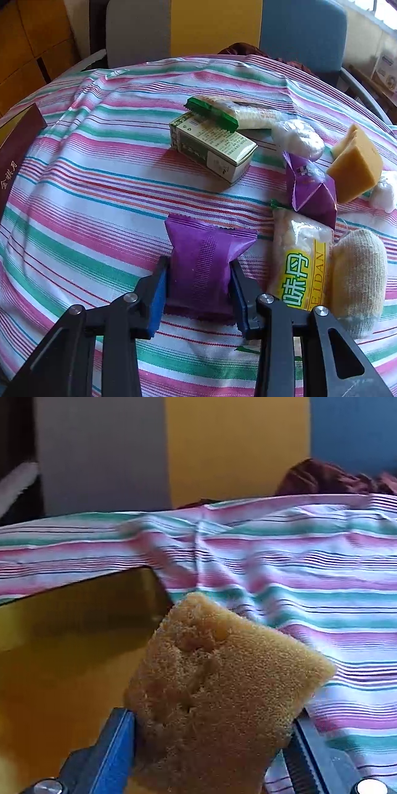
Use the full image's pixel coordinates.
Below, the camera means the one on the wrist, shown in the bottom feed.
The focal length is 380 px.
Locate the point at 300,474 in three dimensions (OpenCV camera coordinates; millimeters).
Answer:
(206, -249, 728)

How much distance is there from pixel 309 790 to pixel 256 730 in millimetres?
26

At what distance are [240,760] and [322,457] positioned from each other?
0.99 metres

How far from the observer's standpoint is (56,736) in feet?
0.87

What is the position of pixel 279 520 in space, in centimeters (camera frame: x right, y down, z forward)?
(10.8, -10.2, 49.4)

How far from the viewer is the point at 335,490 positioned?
693 mm

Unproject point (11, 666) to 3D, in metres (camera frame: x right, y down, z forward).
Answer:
(-0.179, 0.065, 0.325)

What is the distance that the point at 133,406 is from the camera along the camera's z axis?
0.90 metres

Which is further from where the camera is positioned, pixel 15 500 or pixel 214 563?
pixel 15 500

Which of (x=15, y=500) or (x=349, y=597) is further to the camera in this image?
(x=15, y=500)

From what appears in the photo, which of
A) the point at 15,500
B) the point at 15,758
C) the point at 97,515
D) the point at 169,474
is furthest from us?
the point at 169,474

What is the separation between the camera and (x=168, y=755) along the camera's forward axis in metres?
0.11

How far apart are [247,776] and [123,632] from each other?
0.879 ft

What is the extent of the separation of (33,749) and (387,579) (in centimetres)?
40.4

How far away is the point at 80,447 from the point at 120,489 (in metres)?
0.17

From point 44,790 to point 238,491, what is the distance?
984 mm

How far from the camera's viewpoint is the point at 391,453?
92.8cm

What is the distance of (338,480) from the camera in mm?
700

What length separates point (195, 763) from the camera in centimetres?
10.3

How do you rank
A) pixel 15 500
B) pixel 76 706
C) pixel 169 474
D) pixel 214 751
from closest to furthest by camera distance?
pixel 214 751
pixel 76 706
pixel 15 500
pixel 169 474

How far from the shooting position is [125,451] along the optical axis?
95.0 cm

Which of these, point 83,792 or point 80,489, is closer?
point 83,792

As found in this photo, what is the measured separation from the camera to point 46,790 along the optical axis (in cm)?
7.0
